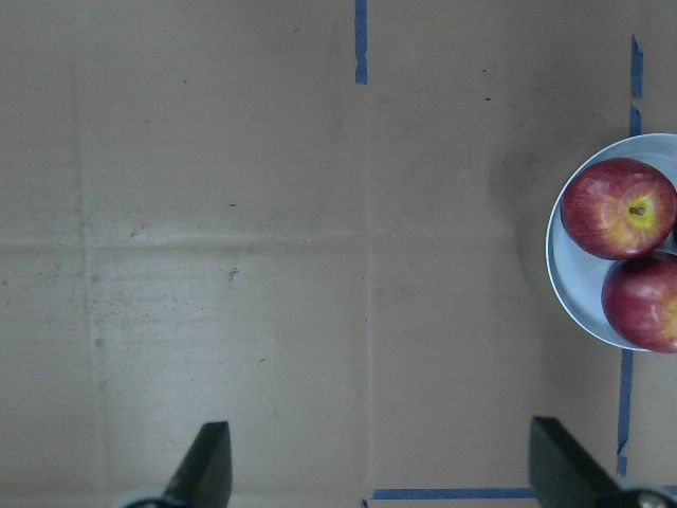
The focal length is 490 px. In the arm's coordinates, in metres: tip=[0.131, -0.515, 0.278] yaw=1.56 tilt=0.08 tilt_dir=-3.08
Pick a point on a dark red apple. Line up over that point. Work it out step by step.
Dark red apple: pixel (619, 205)
Where the gripper would land: (359, 311)
Offset right in the image ≈ 0.192 m
Offset up in the image ≈ 0.085 m
Image right, in the arm's axes = (cos(yaw), sin(yaw)) = (cos(1.56), sin(1.56)) = (0.011, 1.000)
Image up, in the arm's axes = (-sin(yaw), cos(yaw)) = (-1.000, 0.011)
Move = offset right × image right + offset up × image up = 0.192 × (0.011, 1.000) + 0.085 × (-1.000, 0.011) = (-0.083, 0.193) m
Goal = tip + move = (0.131, -0.515) + (-0.083, 0.193) = (0.048, -0.322) m
Distance to move = √((-0.083)² + 0.193²) = 0.210 m
Lined up before moving (within 0.02 m)? 0.210 ≥ 0.02, so no
